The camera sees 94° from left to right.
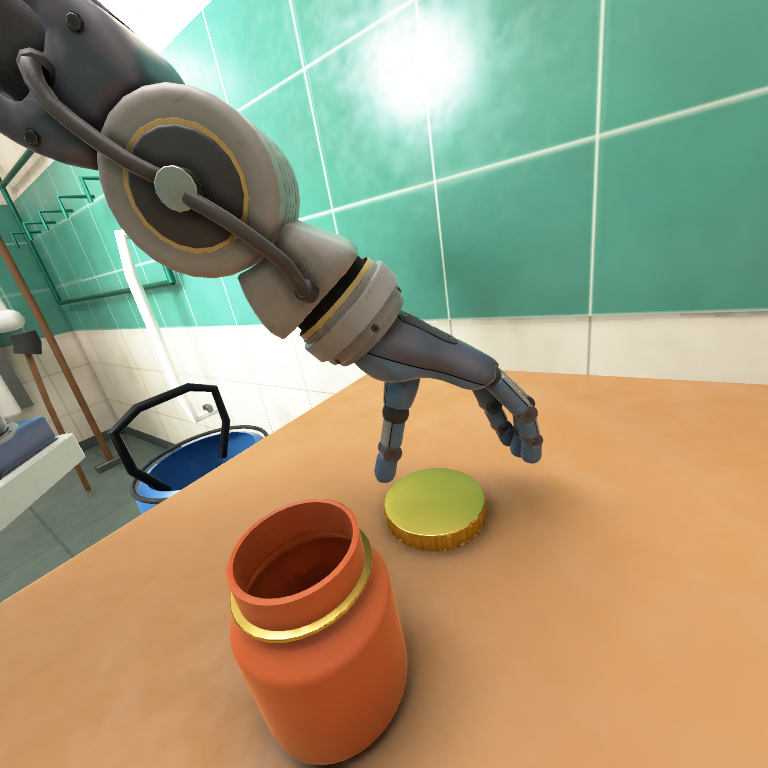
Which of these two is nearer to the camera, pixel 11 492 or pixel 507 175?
pixel 11 492

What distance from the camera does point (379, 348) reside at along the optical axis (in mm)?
189

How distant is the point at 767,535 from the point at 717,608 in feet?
0.234

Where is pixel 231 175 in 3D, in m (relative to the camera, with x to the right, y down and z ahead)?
(-0.060, -0.082, 0.139)

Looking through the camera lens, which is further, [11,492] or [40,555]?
[40,555]

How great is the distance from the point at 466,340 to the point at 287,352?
0.688 m

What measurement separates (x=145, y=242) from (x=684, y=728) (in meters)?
0.295

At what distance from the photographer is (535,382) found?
0.460m

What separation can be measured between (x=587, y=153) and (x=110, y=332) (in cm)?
257.2

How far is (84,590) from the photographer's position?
0.262 metres

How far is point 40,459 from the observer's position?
0.498 meters

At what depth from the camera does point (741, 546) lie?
0.681 ft

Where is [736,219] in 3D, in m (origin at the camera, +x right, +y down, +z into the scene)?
(0.533, -0.249, 0.537)

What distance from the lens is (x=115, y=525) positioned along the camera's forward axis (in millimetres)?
1750

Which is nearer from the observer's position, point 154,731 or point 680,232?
point 154,731

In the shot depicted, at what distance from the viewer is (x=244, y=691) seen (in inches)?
7.13

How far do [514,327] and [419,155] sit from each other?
1.383 ft

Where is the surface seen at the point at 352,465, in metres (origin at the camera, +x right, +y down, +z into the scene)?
(-0.031, 0.081, 0.354)

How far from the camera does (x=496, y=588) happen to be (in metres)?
0.209

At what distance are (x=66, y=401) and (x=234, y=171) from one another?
3.303 metres

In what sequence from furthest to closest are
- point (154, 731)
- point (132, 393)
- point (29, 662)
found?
point (132, 393) → point (29, 662) → point (154, 731)

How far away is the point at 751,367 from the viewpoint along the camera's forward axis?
23.53 inches

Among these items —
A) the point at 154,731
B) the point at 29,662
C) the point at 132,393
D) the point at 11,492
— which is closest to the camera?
the point at 154,731
